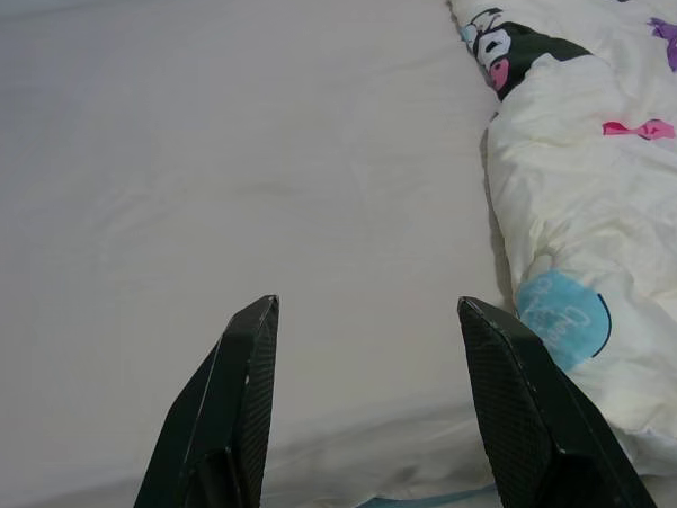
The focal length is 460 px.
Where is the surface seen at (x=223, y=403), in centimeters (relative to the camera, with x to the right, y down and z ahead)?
(-1.8, 2.4, 7.3)

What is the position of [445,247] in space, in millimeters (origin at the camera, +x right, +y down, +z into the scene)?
(100, -6, 434)

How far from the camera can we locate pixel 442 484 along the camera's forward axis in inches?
18.18

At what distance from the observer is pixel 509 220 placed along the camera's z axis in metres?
0.42

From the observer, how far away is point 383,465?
370 mm

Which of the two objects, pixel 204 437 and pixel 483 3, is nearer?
pixel 204 437

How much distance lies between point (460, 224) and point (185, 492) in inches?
16.47

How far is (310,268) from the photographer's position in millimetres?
428

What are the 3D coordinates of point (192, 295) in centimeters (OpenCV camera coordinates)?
(-13.2, 3.8, 41.5)

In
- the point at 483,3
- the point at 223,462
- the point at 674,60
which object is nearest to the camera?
the point at 223,462

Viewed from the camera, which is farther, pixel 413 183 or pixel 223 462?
pixel 413 183

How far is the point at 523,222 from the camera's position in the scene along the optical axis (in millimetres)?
406

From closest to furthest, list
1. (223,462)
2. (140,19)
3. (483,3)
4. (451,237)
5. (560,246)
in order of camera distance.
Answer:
(223,462), (560,246), (451,237), (483,3), (140,19)

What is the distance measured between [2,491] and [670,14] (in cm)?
97.4

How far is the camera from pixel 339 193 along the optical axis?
0.49 m

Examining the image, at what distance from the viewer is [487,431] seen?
9.5 cm

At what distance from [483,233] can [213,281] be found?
25.8 centimetres

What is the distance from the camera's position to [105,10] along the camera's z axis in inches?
32.46

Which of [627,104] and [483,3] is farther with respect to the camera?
[483,3]

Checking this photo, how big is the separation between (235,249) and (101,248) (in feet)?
0.45

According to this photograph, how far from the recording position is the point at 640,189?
1.345 ft

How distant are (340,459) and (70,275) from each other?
0.30m

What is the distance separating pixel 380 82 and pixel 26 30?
0.65 metres
